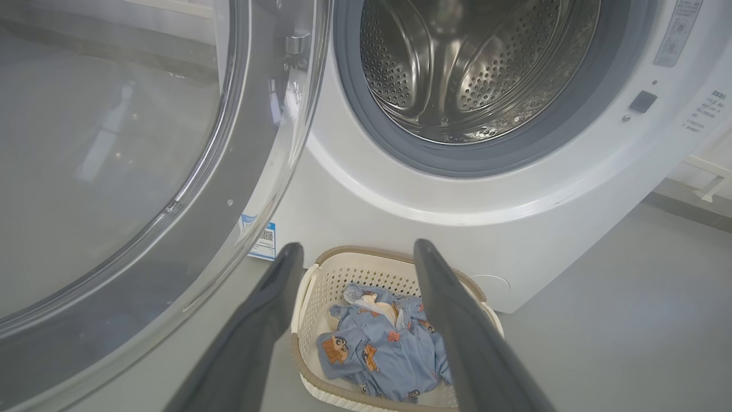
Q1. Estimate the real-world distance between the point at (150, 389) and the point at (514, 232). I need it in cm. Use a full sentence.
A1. Measured in 3D, the distance from the point at (150, 389) to the point at (514, 232) is 57.1cm.

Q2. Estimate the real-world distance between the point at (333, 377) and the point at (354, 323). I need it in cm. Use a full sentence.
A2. Measured in 3D, the distance from the point at (333, 377) to the point at (354, 323) is 8.4cm.

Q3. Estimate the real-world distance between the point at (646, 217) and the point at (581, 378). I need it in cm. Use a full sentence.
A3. Measured in 3D, the distance from the point at (646, 217) to the point at (581, 378) is 89.3cm.

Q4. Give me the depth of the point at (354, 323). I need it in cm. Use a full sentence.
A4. In this image, the depth of the point at (354, 323) is roughly 44.1cm.

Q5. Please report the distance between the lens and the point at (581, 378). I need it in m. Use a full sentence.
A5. The range from the camera to the point at (581, 378) is 0.522m.

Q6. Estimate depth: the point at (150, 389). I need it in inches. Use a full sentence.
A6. From where the picture was taken, the point at (150, 389) is about 15.1in away.

